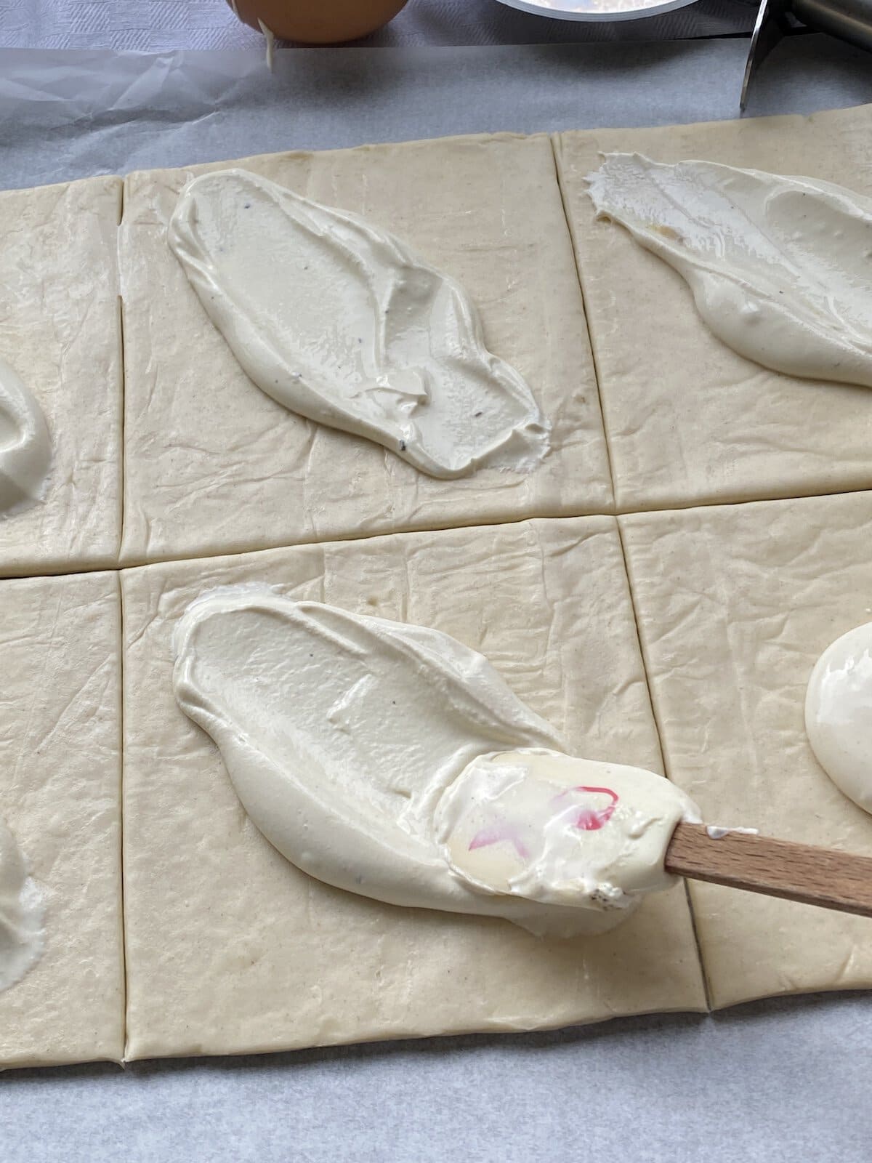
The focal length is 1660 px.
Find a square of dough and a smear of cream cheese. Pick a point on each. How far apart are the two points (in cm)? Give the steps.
Square of dough: at (331, 940), depth: about 33.3 cm
Smear of cream cheese: at (416, 769), depth: about 34.0 cm
Difference across the image: about 3.7 cm
Depth difference = 34.0 - 33.3 = 0.7 cm
Straight-line distance = sqrt(difference across the image^2 + depth difference^2) = sqrt(3.7^2 + 0.7^2) = 3.8 cm
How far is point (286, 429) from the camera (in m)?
0.39
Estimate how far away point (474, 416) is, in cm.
38.5
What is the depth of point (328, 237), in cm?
40.6
